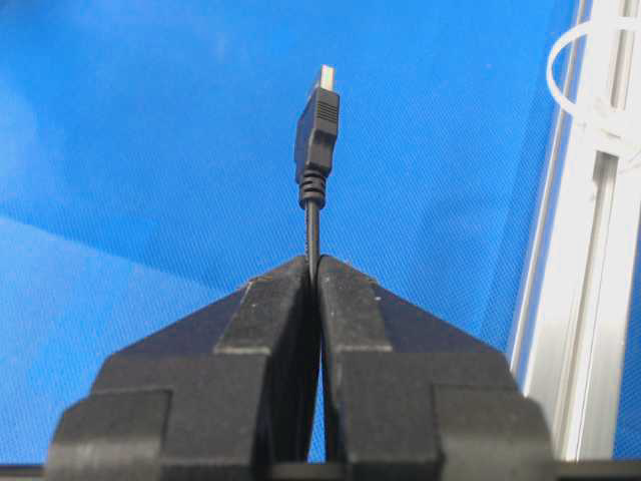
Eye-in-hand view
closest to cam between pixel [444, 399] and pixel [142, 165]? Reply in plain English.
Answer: I'd say pixel [444, 399].
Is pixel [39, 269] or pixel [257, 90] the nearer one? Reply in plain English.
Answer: Should be pixel [39, 269].
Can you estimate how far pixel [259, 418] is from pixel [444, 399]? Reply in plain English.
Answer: Straight line: 2.0 centimeters.
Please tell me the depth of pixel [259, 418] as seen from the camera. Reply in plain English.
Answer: I'd estimate 7.0 centimeters.
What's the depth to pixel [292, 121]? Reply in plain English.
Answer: The camera is 26.9 centimeters from pixel [292, 121].
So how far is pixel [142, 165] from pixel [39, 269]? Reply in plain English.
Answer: 5.5 centimeters or so.
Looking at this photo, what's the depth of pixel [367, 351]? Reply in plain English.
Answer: The camera is 8.0 centimeters from pixel [367, 351].
